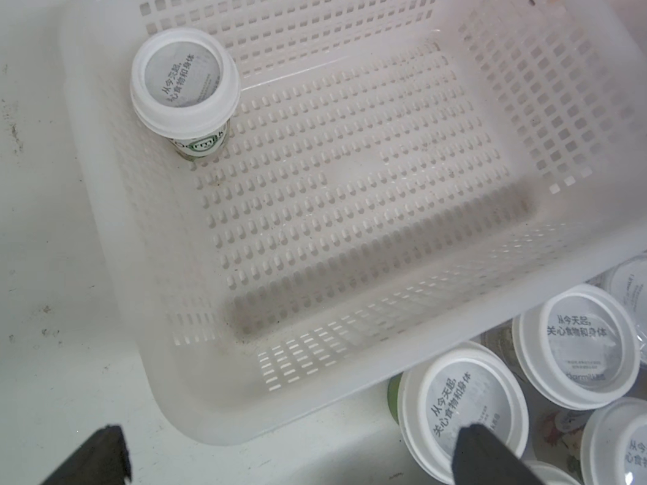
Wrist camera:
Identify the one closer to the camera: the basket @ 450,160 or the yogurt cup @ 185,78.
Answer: the yogurt cup
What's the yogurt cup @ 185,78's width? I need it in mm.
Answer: 71mm
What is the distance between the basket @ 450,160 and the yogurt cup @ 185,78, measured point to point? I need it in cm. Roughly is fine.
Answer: 23cm
